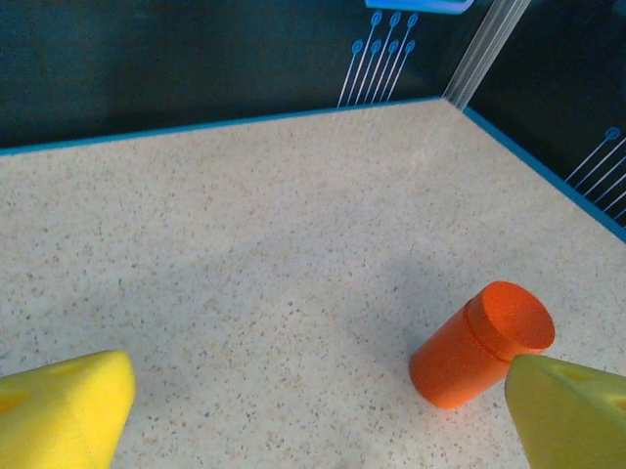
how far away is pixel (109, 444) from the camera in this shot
0.08 metres.

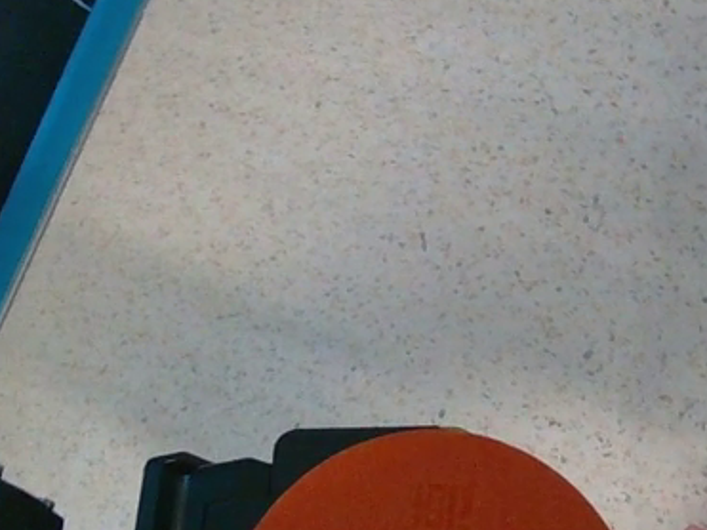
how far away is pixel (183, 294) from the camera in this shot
0.53 metres.

